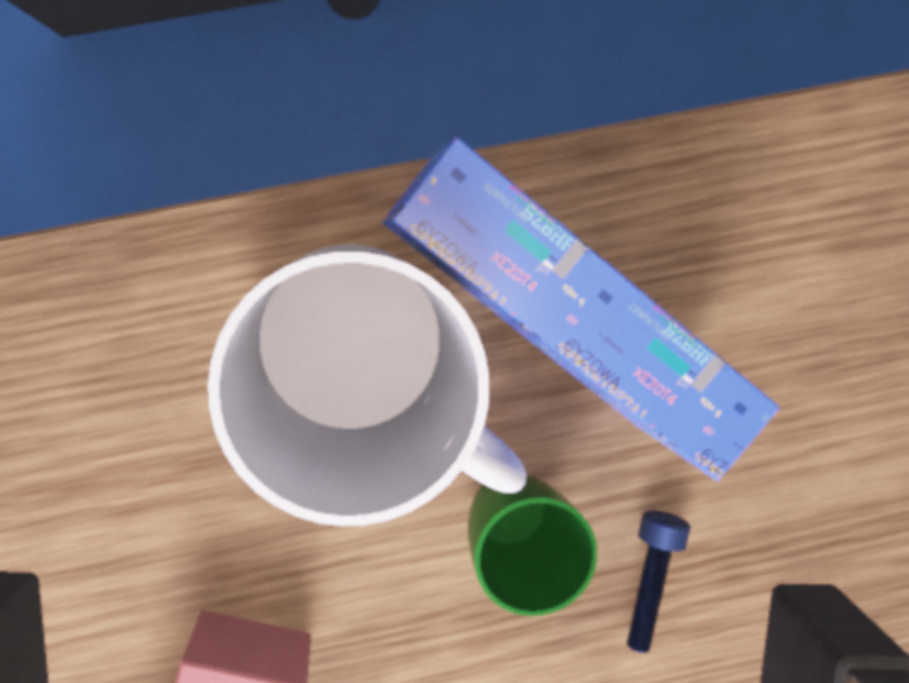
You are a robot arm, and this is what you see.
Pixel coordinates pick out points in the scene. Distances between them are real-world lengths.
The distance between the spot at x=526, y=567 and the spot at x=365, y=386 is 11 cm.
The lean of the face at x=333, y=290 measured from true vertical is 90°.
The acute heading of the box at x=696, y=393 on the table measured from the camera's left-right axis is 39°.
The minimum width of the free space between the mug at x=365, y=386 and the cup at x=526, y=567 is 1 cm.
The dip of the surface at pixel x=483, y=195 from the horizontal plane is 0°.
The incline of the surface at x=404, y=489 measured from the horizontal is 90°.
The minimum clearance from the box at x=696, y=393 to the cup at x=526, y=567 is 4 cm.
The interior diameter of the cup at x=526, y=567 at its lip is 5 cm.
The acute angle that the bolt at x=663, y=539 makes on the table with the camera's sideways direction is 80°.
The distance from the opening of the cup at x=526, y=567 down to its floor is 5 cm.
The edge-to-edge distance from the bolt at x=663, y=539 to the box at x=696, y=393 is 4 cm.
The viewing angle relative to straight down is 12°.
